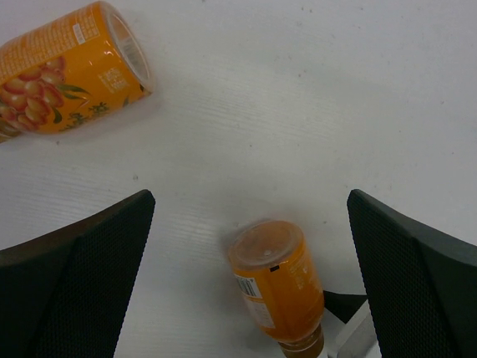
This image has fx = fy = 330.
The fruit-labelled orange bottle at <272, 266> is located ninety-three millimetres from the end effector's fingertips.
The side of the gripper that the fruit-printed orange bottle at <72, 71> is on is the left.
The along-axis distance from the fingertips to the fruit-printed orange bottle at <72, 71> works out to seventy-seven millimetres.
